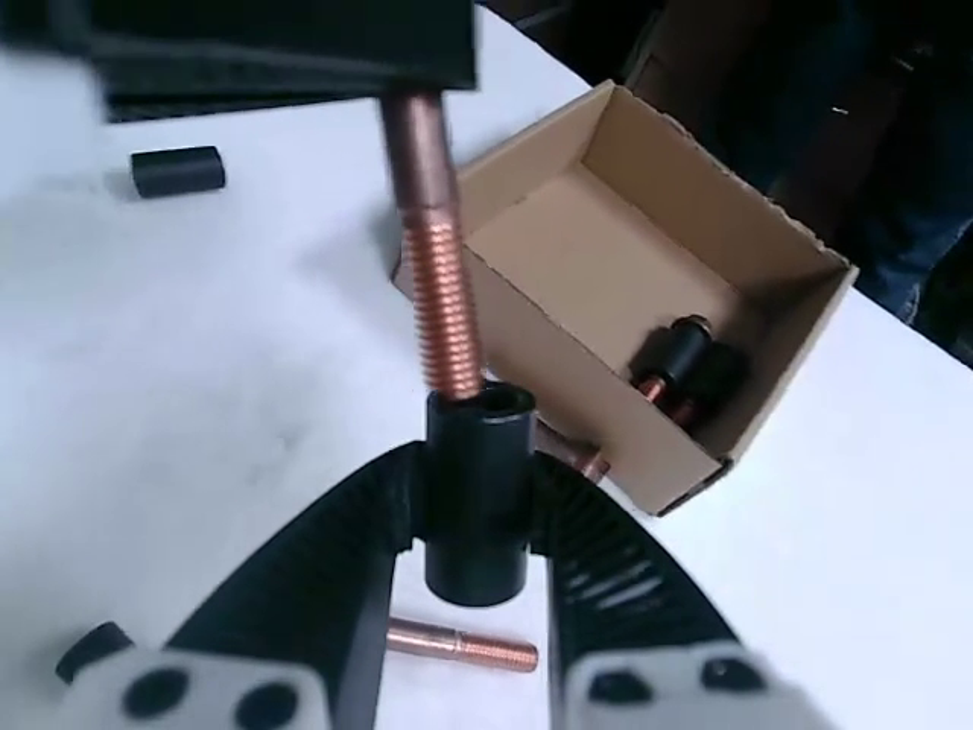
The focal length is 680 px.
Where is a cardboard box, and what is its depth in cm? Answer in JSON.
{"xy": [610, 228], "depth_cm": 36.7}
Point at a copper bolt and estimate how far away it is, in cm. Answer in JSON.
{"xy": [417, 145], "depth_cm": 10.7}
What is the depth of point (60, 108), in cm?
29.4
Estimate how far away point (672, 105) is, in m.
1.13
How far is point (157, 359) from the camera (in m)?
0.25
